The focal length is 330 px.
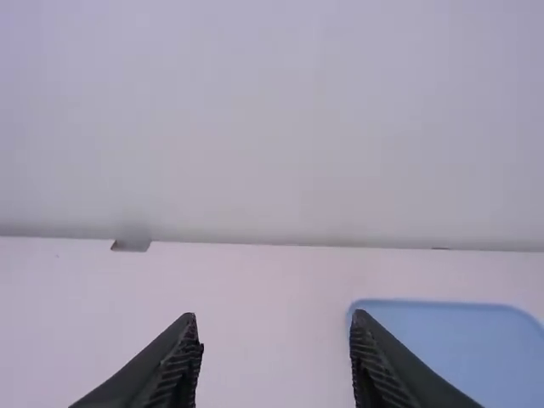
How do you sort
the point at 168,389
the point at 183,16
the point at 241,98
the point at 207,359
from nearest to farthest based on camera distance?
the point at 168,389 → the point at 207,359 → the point at 183,16 → the point at 241,98

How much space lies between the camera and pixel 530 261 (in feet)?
1.946

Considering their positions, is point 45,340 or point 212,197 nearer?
point 45,340

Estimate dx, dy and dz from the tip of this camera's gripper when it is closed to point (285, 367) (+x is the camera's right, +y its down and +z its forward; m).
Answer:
(0.014, 0.159, 0.307)

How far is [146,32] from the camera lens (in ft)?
1.492

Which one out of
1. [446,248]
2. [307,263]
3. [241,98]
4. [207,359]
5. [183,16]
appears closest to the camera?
[207,359]

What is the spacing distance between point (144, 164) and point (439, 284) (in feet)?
1.715

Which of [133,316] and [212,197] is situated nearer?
[133,316]

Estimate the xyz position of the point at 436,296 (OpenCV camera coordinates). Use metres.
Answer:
(0.252, 0.136, 0.511)

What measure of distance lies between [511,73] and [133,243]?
0.673 metres

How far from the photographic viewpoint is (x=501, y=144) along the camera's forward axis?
0.532 meters

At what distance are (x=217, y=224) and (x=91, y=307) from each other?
0.240 meters

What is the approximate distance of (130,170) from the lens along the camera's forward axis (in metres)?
0.562

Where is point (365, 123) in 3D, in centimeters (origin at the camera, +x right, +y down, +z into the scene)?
(14.3, -13.1, 51.7)

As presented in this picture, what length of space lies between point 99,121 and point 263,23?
293 mm

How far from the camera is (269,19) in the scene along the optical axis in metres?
0.446

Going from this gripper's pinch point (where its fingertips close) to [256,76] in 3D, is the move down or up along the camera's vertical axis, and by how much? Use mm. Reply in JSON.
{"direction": "up", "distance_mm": 226}

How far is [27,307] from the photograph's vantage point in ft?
1.525

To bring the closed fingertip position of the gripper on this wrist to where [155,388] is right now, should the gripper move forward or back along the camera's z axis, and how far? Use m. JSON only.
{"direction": "back", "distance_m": 0.032}

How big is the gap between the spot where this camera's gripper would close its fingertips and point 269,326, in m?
0.380

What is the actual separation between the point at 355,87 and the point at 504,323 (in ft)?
1.313

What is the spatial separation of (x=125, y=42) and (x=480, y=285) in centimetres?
65.3

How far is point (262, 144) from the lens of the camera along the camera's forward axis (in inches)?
21.11

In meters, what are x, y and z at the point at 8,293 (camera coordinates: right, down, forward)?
(-0.388, 0.126, 0.485)

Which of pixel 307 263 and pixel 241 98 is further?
pixel 307 263

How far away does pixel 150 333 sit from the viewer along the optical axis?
0.436 metres

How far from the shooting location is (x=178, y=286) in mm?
511
